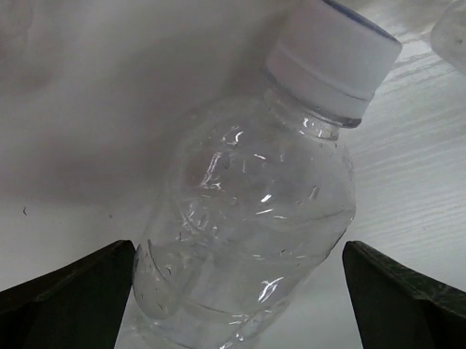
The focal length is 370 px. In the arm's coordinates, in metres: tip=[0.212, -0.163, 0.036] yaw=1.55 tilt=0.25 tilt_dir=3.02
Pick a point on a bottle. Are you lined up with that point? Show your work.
Bottle: pixel (259, 206)
Where the gripper would land: (237, 247)
Error right in the image ≈ 0.009 m
Error up in the image ≈ 0.020 m
Image right, in the arm's axes = (cos(yaw), sin(yaw)) = (cos(1.55), sin(1.55)) = (0.021, 1.000)
Image up, in the arm's axes = (-sin(yaw), cos(yaw)) = (-1.000, 0.021)
Move = error right × image right + error up × image up = 0.009 × (0.021, 1.000) + 0.020 × (-1.000, 0.021) = (-0.020, 0.009) m
New position = tip + move = (0.212, -0.163) + (-0.020, 0.009) = (0.192, -0.154) m
Distance to move = √((-0.020)² + 0.009²) = 0.022 m
Lined up (within 0.02 m)? 0.022 ≥ 0.02, so no
